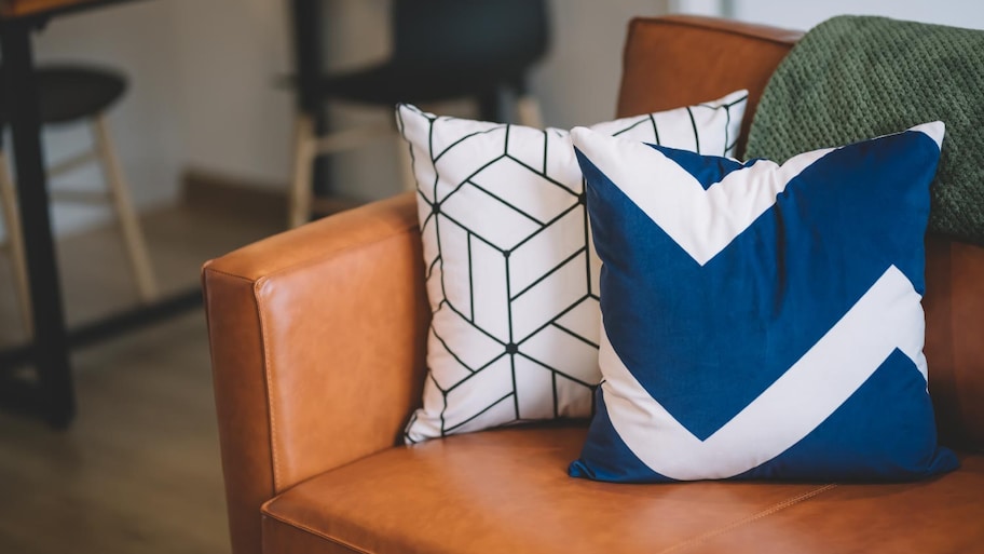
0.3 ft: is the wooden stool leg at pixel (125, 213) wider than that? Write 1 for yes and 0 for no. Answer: 0
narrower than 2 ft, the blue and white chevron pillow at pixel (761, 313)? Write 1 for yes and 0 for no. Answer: 1
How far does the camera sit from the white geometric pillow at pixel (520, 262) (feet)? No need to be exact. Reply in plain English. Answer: From the lens, the white geometric pillow at pixel (520, 262) is about 8 ft away.
